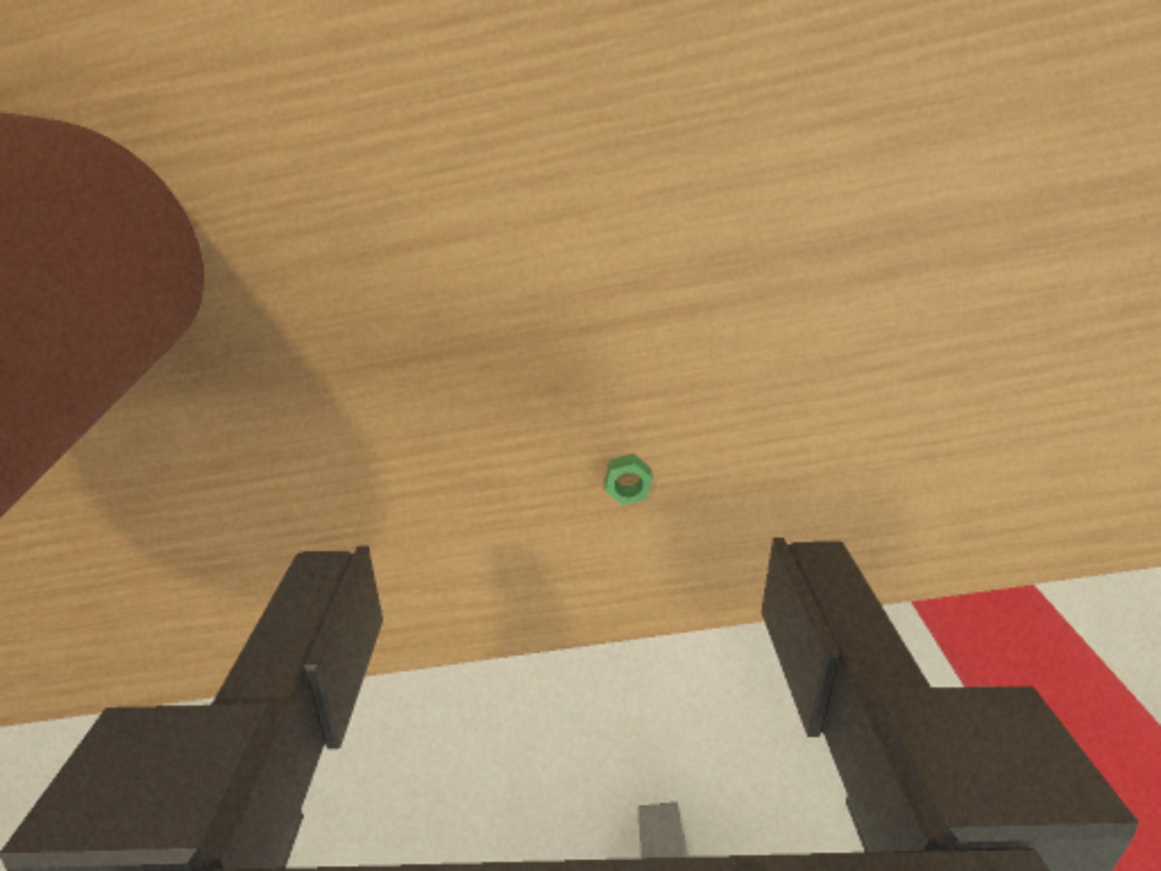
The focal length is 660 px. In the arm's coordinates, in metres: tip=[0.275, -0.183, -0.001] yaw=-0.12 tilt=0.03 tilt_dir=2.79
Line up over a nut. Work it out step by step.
Nut: pixel (629, 491)
Spot straight below the gripper: (577, 410)
Error right in the picture ≈ 0.015 m
Error up in the picture ≈ -0.026 m
Picture right, in the arm's axes = (cos(yaw), sin(yaw)) = (cos(-0.12), sin(-0.12)) = (0.993, -0.120)
Picture up, in the arm's axes = (-sin(yaw), cos(yaw)) = (0.120, 0.993)
Move = error right * picture right + error up * picture up = 0.015 * (0.993, -0.120) + (-0.026) * (0.120, 0.993) = (0.012, -0.028) m
New position = tip + move = (0.275, -0.183) + (0.012, -0.028) = (0.287, -0.211) m
Length of the move = sqrt(0.012^2 + (-0.028)^2) = 0.030 m
Lined up to begin with (within 0.02 m)? 0.030 >= 0.02, so no
